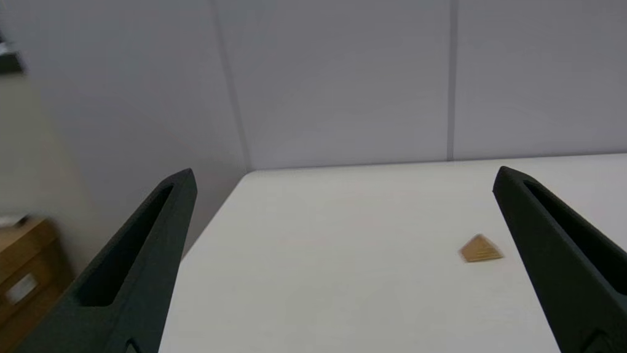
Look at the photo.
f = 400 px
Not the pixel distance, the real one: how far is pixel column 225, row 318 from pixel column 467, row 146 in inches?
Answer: 20.5
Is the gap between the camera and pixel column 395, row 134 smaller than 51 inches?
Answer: Yes.
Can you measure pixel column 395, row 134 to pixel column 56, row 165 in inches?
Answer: 32.2
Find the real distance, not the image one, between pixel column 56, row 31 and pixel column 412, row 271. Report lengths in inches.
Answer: 30.0
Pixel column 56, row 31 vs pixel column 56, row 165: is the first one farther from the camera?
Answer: No.
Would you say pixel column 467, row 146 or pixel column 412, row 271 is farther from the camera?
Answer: pixel column 467, row 146
